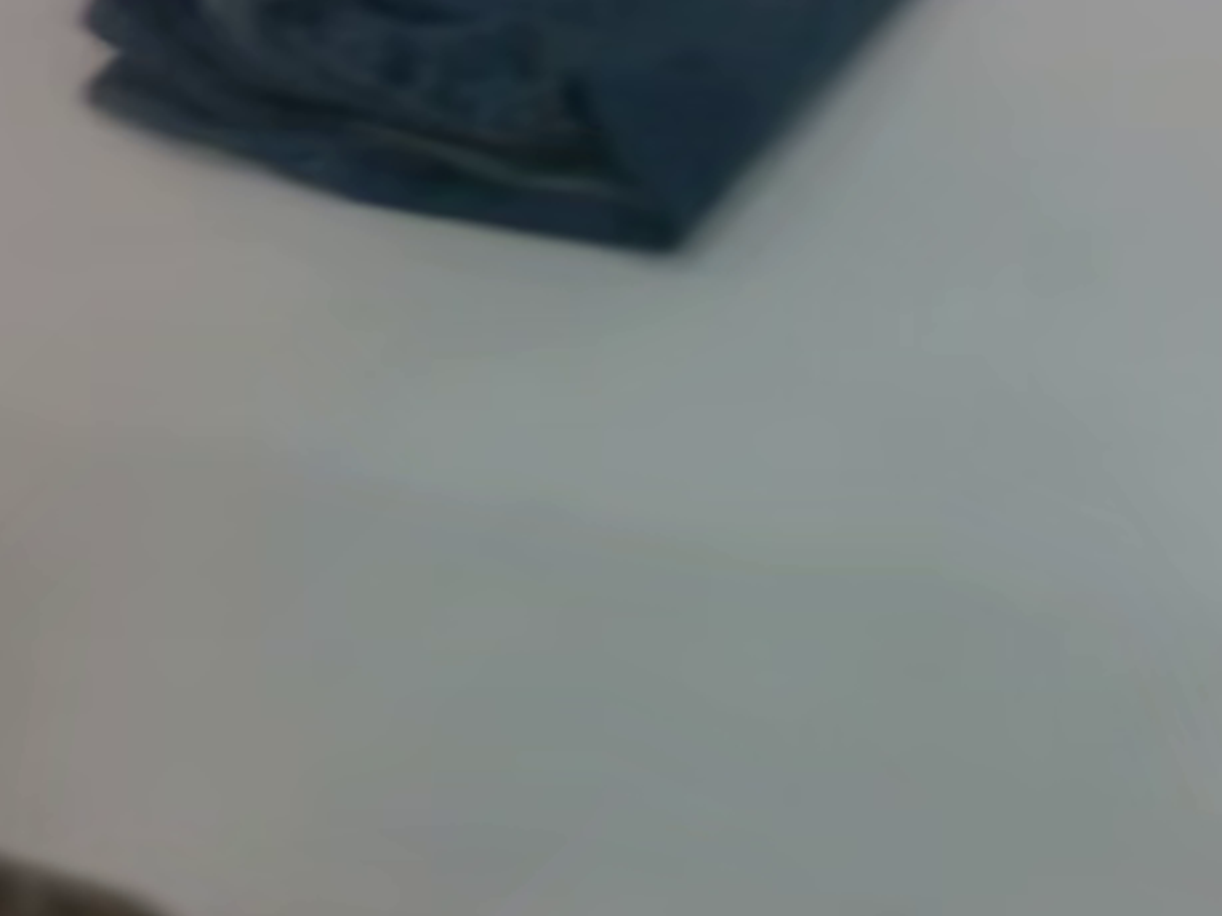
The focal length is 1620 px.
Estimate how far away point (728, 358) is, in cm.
53.3
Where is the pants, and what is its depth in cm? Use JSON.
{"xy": [496, 65], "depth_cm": 54.2}
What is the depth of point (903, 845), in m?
0.441
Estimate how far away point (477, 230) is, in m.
0.572
